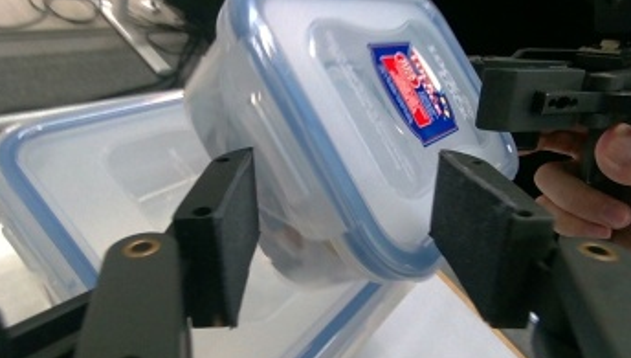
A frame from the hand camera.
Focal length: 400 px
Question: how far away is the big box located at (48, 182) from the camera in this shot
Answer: The camera is 0.126 m from the big box located at (48, 182).

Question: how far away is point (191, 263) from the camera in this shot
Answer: The camera is 0.079 m from point (191, 263).

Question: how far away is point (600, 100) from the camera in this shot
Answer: The camera is 0.147 m from point (600, 100).

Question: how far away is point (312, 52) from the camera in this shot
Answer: The camera is 0.134 m from point (312, 52).

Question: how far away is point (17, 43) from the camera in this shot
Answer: The camera is 1.434 m from point (17, 43).

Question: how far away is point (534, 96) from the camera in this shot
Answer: The camera is 0.147 m from point (534, 96).

